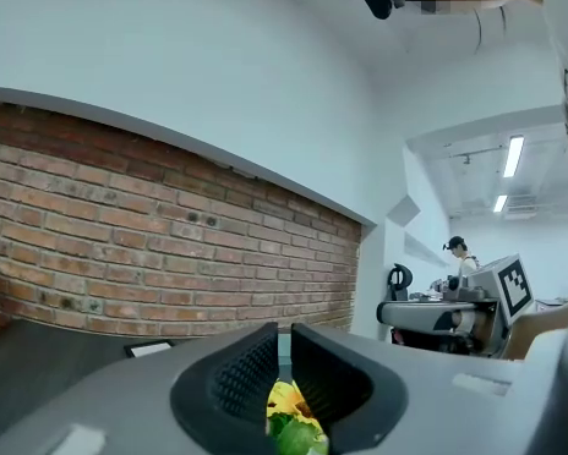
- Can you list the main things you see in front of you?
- I see a yellow and green object between my gripper fingers, a grey surface, a partly brick wall, a black-and-white square marker, ceiling lights and a person in a dark cap.
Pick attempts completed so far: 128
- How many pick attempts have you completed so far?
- 128 pick attempts
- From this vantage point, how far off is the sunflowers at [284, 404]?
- Around 6.4 inches.
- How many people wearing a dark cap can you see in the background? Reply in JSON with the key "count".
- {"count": 1}
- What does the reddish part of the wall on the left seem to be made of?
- Brick
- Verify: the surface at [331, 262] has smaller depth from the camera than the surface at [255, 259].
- No.
